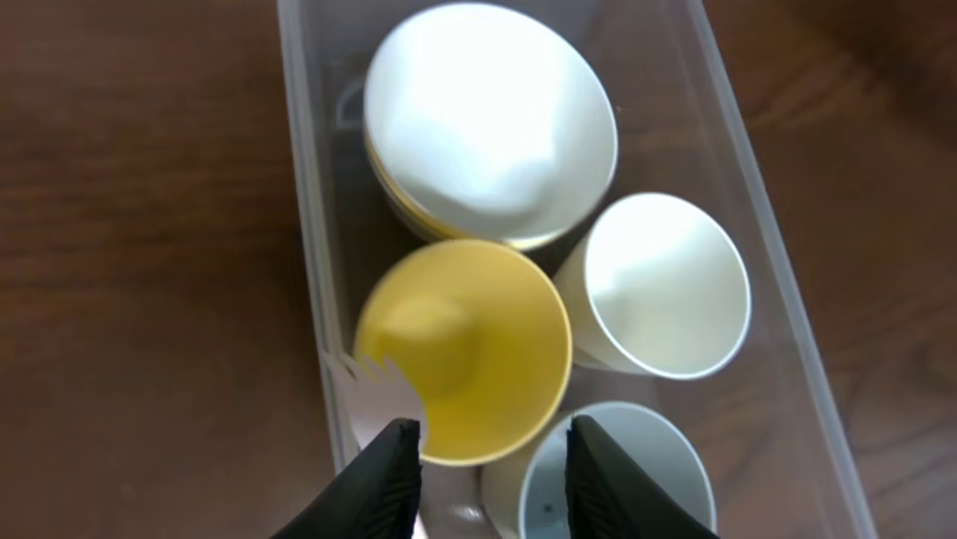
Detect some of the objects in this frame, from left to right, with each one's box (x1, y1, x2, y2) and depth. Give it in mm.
- white cup: [363, 3, 618, 250], 266 mm
- white cup: [480, 401, 716, 539], 170 mm
- white cup: [555, 193, 751, 380], 246 mm

